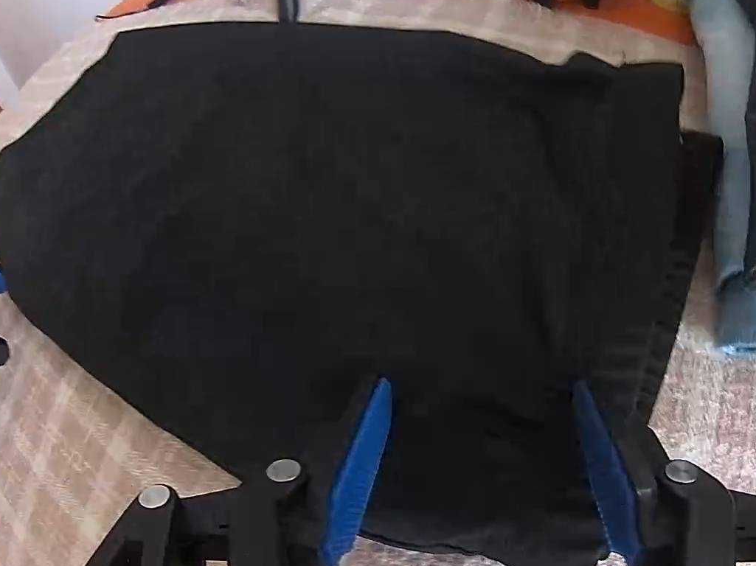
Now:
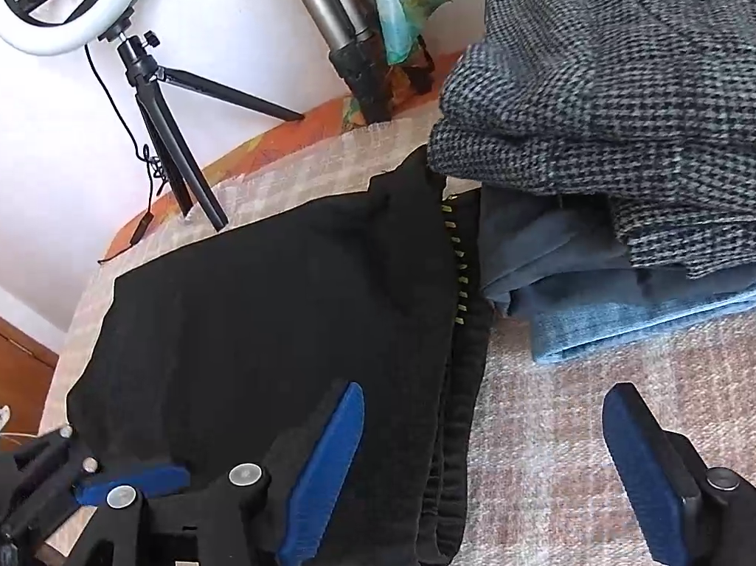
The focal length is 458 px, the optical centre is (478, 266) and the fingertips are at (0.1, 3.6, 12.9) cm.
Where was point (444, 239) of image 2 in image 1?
[675, 169]
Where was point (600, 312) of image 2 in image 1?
out of view
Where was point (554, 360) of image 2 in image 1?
[731, 350]
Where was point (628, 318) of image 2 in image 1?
out of view
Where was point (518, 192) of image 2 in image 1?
out of view
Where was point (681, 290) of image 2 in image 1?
out of view
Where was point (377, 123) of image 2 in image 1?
[540, 5]
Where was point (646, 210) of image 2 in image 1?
out of view
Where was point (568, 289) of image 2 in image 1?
out of view
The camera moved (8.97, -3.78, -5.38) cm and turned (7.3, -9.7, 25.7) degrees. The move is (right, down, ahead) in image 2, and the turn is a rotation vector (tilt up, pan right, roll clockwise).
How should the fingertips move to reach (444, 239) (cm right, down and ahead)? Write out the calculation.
In image 1: (675, 169)
Lens distortion: large, but it has little effect on this depth
With the camera's turn undone = (675, 169) rotated by (-7.3, 9.7, -25.7) degrees = (710, 125)
Shift in x = 710 - 444 = 266 px
Pixels from centre = 710 - 478 = 232 px
Depth = (focal length · move right - pixels from centre · move ahead) / shift = (458 · 8.97 - 232 · (-5.38)) / 266 = (4108.26 - (-1248.16)) / 266 = 5356.42 / 266 = 20.1 cm
Right of the camera = (x - centre x) · depth / focal length = (444 - 478) · 20.1 / 458 = -1.5 cm
Down from the camera = (y - centre y) · depth / focal length = (239 - 266) · 20.1 / 458 = -1.2 cm
Offset = (right, down, depth) - fingertips = (-1.5, -1.2, 20.1) - (0.1, 3.6, 12.9) = (-1.6, -4.8, 7.2) cm
Between the fingers? no
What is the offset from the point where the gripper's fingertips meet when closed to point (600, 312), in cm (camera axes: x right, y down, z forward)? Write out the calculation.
In image 1: out of view, so can't triangulate
Depth by eye ≈ 15.5 cm
Right of the camera ≈ 4.3 cm
Down from the camera ≈ 1.6 cm
Offset = (right, down, depth) - fingertips = (4.3, 1.6, 15.5) - (0.1, 3.6, 12.9) = (4.2, -2.0, 2.6) cm
Between the fingers? no
